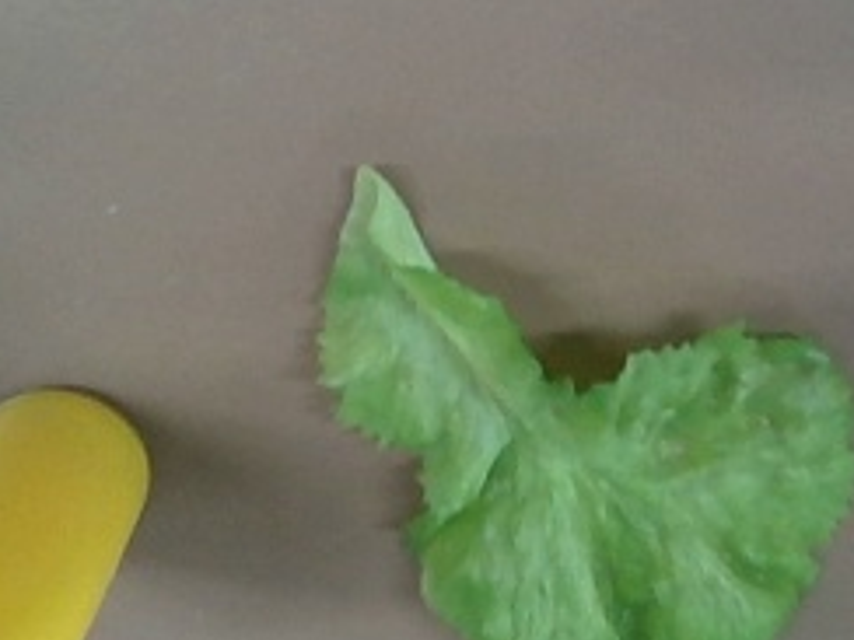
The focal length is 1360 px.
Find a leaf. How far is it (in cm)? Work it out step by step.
Position in the image: (624, 529)
Edge pixels: (323, 378), (818, 572)
Span in pixels = sqrt((818 - 323)**2 + (572 - 378)**2) = 532 px
Physical span ~ 14.6 cm
Distance = focal length * physical span / span in pixels = 1360 * 14.6 / 532 = 37.3 cm
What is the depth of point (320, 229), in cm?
34.3
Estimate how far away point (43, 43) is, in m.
0.33
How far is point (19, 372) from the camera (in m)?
0.35
